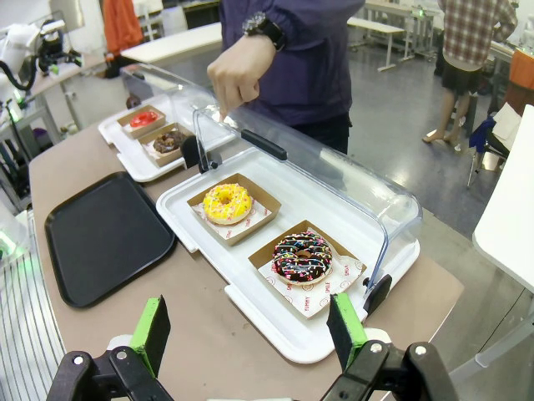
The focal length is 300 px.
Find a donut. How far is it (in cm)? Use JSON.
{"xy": [303, 255], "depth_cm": 45.9}
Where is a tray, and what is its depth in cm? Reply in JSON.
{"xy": [106, 234], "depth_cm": 57.6}
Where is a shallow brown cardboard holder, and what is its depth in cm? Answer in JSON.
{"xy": [259, 194], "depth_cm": 59.7}
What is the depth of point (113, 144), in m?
0.838
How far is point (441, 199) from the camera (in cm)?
181.4
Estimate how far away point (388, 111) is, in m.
2.723
